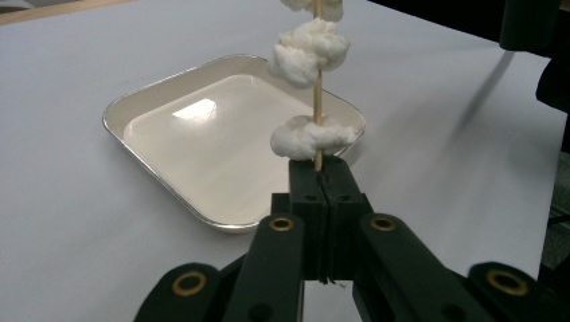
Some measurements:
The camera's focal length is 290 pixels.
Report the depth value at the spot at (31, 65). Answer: 26.4 cm.
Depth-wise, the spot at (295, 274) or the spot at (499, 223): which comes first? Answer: The spot at (295, 274).
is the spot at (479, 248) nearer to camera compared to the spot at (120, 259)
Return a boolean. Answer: False
